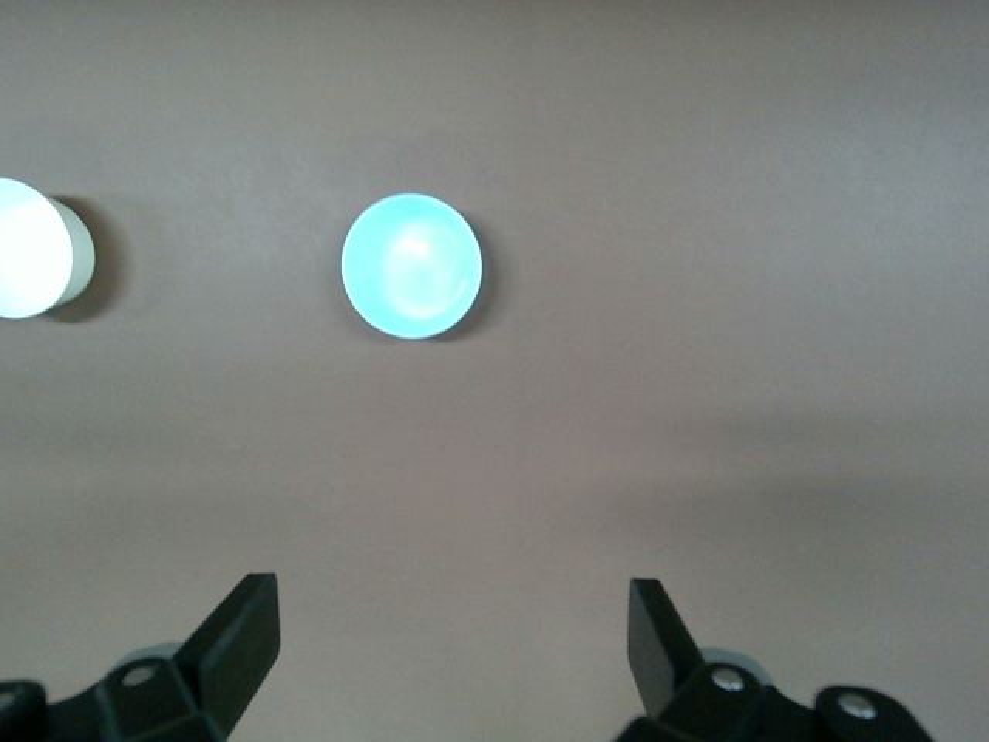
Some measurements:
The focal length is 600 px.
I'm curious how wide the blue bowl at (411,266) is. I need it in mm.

120 millimeters wide.

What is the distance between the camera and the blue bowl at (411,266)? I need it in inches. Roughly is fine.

I'd say 21 inches.

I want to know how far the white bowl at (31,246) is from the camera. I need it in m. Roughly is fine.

Around 0.51 meters.

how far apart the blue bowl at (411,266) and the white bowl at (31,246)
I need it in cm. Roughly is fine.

They're about 33 centimeters apart.

